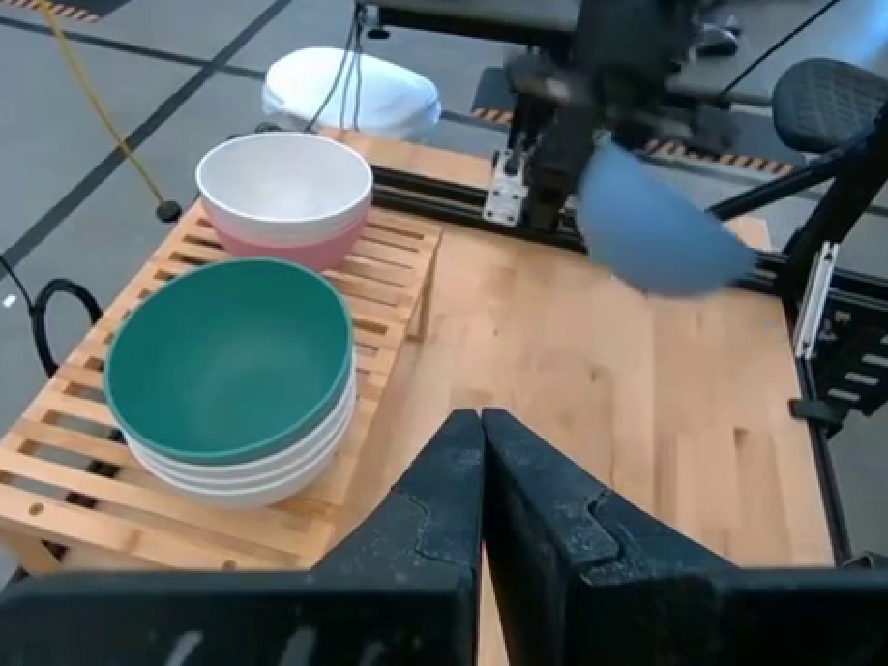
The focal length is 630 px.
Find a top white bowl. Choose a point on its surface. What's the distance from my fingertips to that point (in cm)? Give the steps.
Where the fingertips would meet: pixel (488, 433), depth ≈ 11.0 cm
Top white bowl: pixel (285, 181), depth ≈ 60.3 cm
Forward = object depth − fingertip depth = 60.3 − 11.0 = 49.3 cm
Right of the fingertips ≈ -15.0 cm
Down from the fingertips ≈ -15.7 cm
Total distance = √(forward² + right² + down²) = √(49.3² + (-15.0)² + (-15.7)²) = 53.9 cm
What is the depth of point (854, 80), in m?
1.571
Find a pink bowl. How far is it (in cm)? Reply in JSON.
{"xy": [333, 248], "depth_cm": 53.9}
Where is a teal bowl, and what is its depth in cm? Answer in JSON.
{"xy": [229, 359], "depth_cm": 43.8}
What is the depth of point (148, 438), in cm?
33.5
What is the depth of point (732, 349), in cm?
81.4
